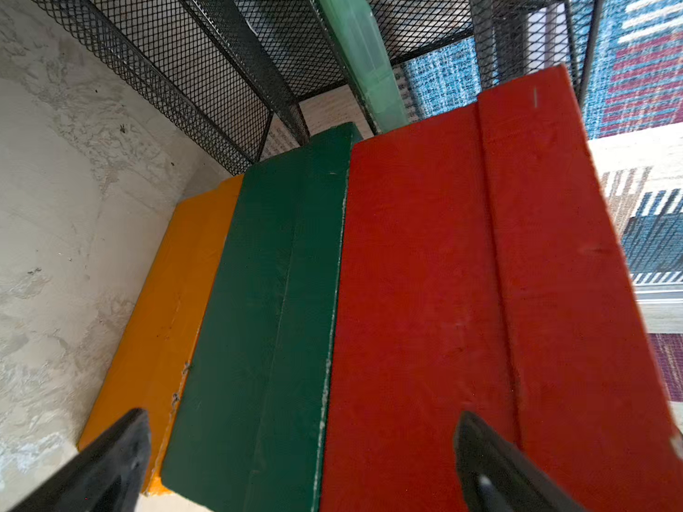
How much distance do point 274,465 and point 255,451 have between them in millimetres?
15

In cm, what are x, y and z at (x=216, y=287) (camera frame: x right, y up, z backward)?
(-10.3, -2.4, -24.3)

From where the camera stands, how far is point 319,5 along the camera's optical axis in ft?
0.50

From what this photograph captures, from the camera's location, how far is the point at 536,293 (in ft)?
0.45

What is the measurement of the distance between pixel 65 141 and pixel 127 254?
109 mm

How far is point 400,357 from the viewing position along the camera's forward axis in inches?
6.12

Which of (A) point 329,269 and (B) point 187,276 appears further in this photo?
(B) point 187,276

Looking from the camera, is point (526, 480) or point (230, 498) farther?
point (230, 498)

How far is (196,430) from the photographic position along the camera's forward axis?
0.628 feet

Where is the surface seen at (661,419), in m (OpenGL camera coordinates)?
(0.097, -0.047, -0.108)

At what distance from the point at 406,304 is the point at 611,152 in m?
0.44

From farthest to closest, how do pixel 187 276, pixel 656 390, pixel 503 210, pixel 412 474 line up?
pixel 187 276 → pixel 503 210 → pixel 412 474 → pixel 656 390

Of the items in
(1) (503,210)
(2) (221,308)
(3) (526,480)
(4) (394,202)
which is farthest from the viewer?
(2) (221,308)

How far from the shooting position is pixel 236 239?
0.842 ft

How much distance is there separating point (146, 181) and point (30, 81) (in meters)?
0.12

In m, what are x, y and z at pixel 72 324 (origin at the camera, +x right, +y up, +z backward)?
(-0.234, -0.056, -0.244)

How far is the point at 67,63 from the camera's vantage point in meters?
0.26

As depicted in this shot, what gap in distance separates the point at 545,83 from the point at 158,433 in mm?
307

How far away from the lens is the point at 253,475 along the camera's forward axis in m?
0.16

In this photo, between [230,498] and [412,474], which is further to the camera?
[230,498]

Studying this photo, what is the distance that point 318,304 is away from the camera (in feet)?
0.62

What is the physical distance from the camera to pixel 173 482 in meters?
0.18

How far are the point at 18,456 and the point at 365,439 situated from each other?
265 millimetres
